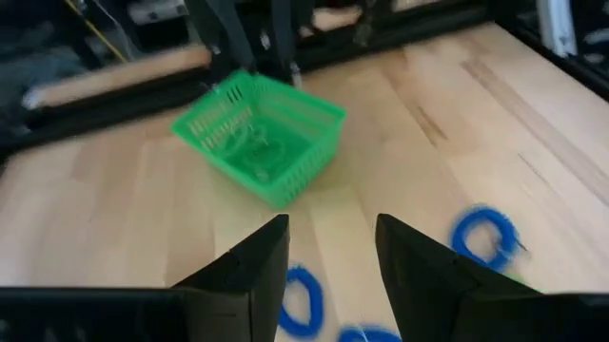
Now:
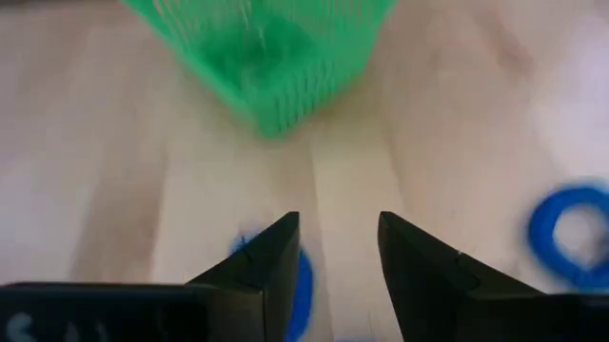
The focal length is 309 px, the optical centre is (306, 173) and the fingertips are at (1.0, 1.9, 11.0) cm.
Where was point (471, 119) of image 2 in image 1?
[409, 175]
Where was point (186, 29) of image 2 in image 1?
[213, 144]
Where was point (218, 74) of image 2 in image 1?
[240, 171]
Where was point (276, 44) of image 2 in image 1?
[276, 146]
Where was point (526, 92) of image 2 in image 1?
[442, 153]
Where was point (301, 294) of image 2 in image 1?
[314, 308]
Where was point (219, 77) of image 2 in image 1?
[241, 173]
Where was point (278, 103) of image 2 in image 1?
[284, 186]
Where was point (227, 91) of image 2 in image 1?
[248, 182]
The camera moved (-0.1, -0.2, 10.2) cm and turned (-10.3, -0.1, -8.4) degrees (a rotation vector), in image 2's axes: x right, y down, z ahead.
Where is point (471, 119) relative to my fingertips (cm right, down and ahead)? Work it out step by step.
Same point in image 1: (409, 175)
Lens distortion: small
Corrected for the turn = (409, 175) rotated by (10.3, 0.1, 8.4) degrees = (413, 134)
Disparity in x = 413 - 471 = -58 px
Pixels from centre = 413 - 306 = 107 px
Depth = (focal length · move right - pixels from centre · move ahead) / disparity = (309 · (-0.1) - 107 · 10.2) / (-58) = (-30.9 - 1091.4) / (-58) = -1122.3 / (-58) = 19.3 cm
Right of the camera ≈ 10.4 cm
Down from the camera ≈ -3.5 cm
Offset = (right, down, depth) - fingertips = (10.4, -3.5, 19.3) - (1.0, 1.9, 11.0) = (9.4, -5.4, 8.3) cm
Between the fingers? no
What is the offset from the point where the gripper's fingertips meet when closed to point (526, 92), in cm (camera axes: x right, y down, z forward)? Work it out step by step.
Same point in image 1: (442, 153)
Lens distortion: small
Corrected for the turn = (442, 153) rotated by (10.3, 0.1, 8.4) degrees = (451, 117)
Disparity in x = 451 - 526 = -75 px
Pixels from centre = 451 - 306 = 145 px
Depth = (focal length · move right - pixels from centre · move ahead) / disparity = (309 · (-0.1) - 145 · 10.2) / (-75) = (-30.9 - 1479) / (-75) = -1509.9 / (-75) = 20.1 cm
Right of the camera ≈ 14.5 cm
Down from the camera ≈ -5.4 cm
Offset = (right, down, depth) - fingertips = (14.5, -5.4, 20.1) - (1.0, 1.9, 11.0) = (13.5, -7.3, 9.1) cm
Between the fingers? no
